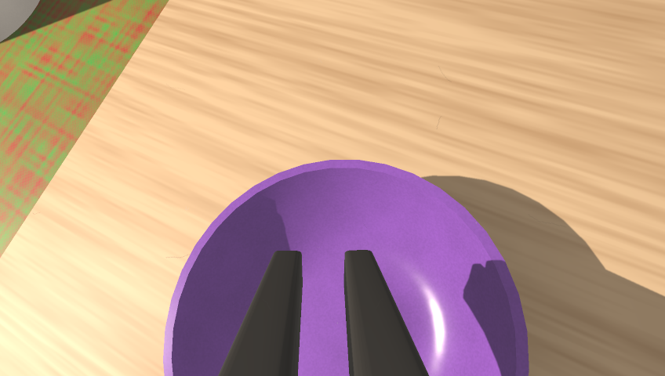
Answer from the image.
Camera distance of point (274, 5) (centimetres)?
21 centimetres

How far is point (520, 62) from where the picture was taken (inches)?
7 inches

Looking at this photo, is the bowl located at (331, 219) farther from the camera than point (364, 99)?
no

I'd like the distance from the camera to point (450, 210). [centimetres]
13 centimetres

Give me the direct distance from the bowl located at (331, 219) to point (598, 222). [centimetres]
9 centimetres

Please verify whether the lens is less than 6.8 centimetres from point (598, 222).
no

